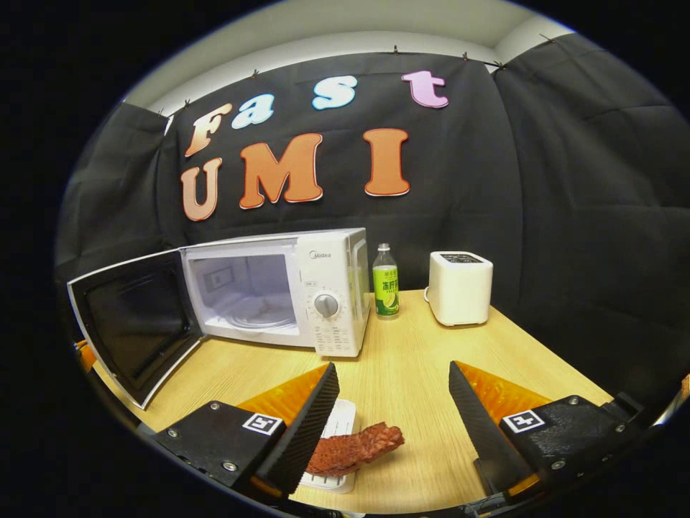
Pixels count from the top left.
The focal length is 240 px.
Does the gap between the lens and the green-labelled bottle seen at (385, 280) exceed 20 centimetres? True or false?
=> true
For this image, determine the depth of the white microwave seen at (332, 288). I need it in cm. Round it.
=> approximately 37 centimetres
Which sits further from the lens, the wooden table seen at (404, 374) or the white toaster seen at (461, 288)?
=> the white toaster
What distance is the spot at pixel (284, 143) from the camera at, in cm? Round it.
=> approximately 79 centimetres
